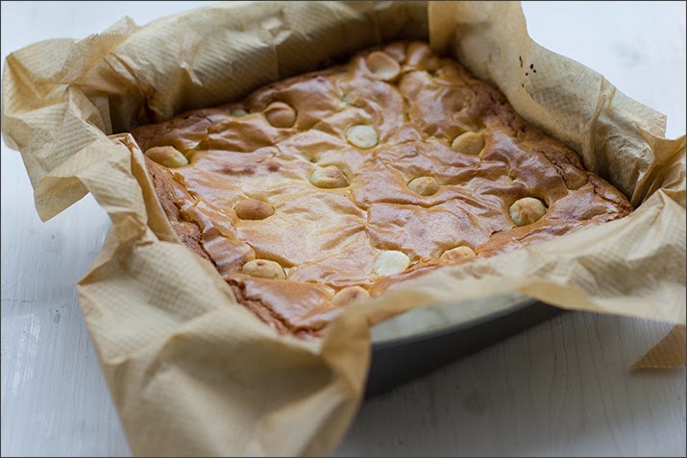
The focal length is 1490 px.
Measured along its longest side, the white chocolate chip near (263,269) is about 2.0 centimetres.
